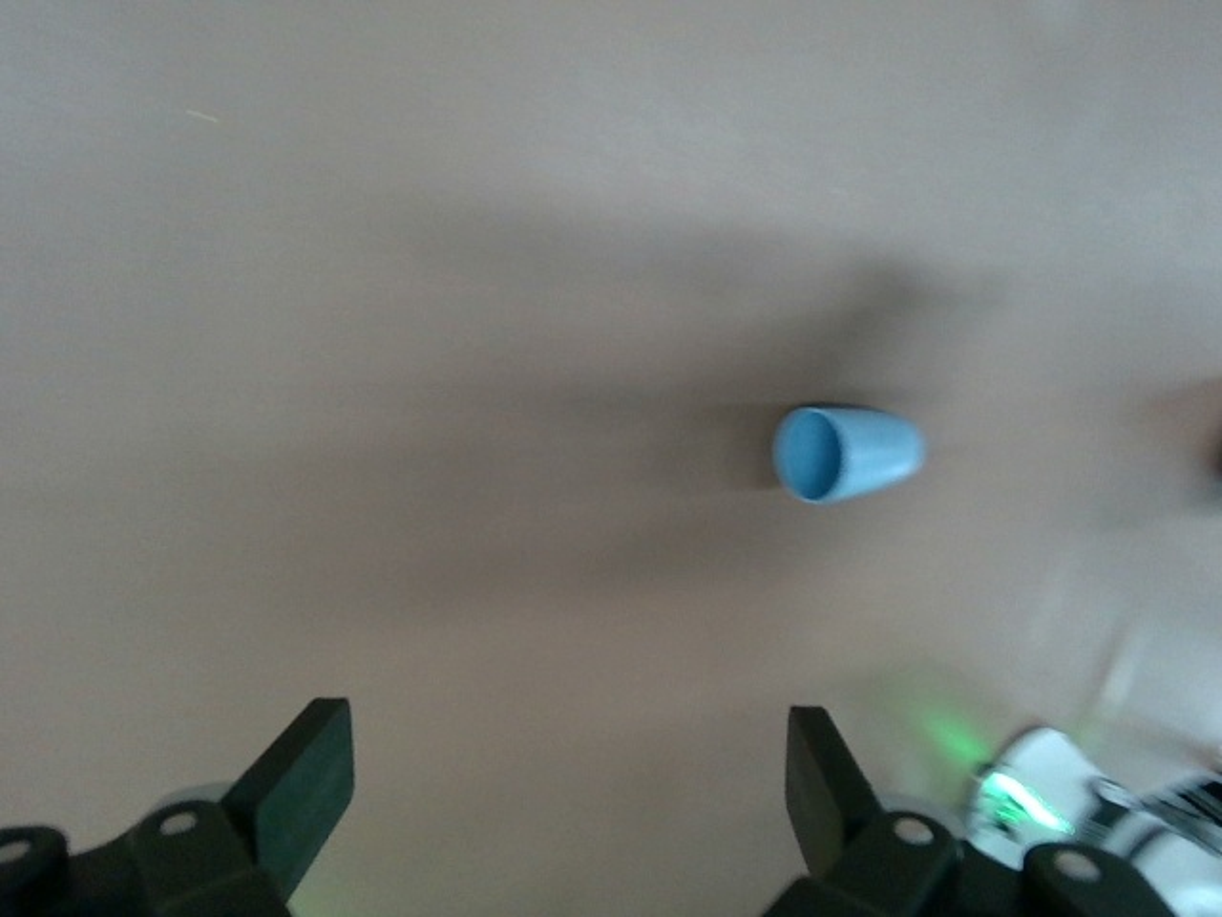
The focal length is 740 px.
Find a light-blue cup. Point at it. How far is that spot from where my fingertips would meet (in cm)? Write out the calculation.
Where the fingertips would meet: pixel (570, 746), depth ≈ 16.4 cm
Light-blue cup: pixel (833, 453), depth ≈ 63.1 cm
Forward = object depth - fingertip depth = 63.1 - 16.4 = 46.7 cm
Right of the fingertips ≈ 19.5 cm
Down from the fingertips ≈ -7.3 cm
Total distance = √(forward² + right² + down²) = √(46.7² + 19.5² + (-7.3)²) = 51.1 cm
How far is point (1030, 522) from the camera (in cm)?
84.2
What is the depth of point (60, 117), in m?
0.37
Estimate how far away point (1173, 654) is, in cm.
113.1
